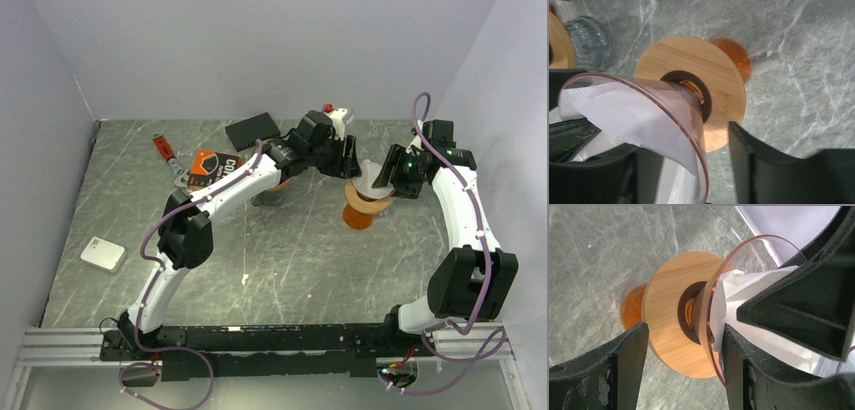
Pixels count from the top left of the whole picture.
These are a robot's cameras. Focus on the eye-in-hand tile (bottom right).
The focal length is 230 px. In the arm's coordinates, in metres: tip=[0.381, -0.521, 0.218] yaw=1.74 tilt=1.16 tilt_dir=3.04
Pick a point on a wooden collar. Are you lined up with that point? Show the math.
Wooden collar: at (667, 298)
Going straight down, the gripper lands at: (683, 326)
Gap right in the picture ≈ 0.011 m (measured in the arm's xy plane; from this camera angle, the point appears left of the landing spot)
Gap up in the picture ≈ 0.029 m
Picture right, in the arm's axes = (cos(yaw), sin(yaw)) = (cos(1.74), sin(1.74)) = (-0.168, 0.986)
Picture up, in the arm's axes = (-sin(yaw), cos(yaw)) = (-0.986, -0.168)
Move = gap right × picture right + gap up × picture up = 0.011 × (-0.168, 0.986) + 0.029 × (-0.986, -0.168) = (-0.030, 0.006) m
New position = tip + move = (0.381, -0.521) + (-0.030, 0.006) = (0.351, -0.515) m
Length of the move = √((-0.030)² + 0.006²) = 0.031 m
Lined up (within 0.02 m)? 0.031 ≥ 0.02, so no
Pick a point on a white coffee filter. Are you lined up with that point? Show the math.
White coffee filter: at (746, 290)
Going straight down, the gripper lands at: (683, 326)
Gap right in the picture ≈ 0.024 m
Gap up in the picture ≈ 0.020 m
Picture right, in the arm's axes = (cos(yaw), sin(yaw)) = (cos(1.74), sin(1.74)) = (-0.168, 0.986)
Picture up, in the arm's axes = (-sin(yaw), cos(yaw)) = (-0.986, -0.168)
Move = gap right × picture right + gap up × picture up = 0.024 × (-0.168, 0.986) + 0.020 × (-0.986, -0.168) = (-0.024, 0.020) m
New position = tip + move = (0.381, -0.521) + (-0.024, 0.020) = (0.357, -0.501) m
Length of the move = √((-0.024)² + 0.020²) = 0.031 m
Lined up (within 0.02 m)? 0.031 ≥ 0.02, so no
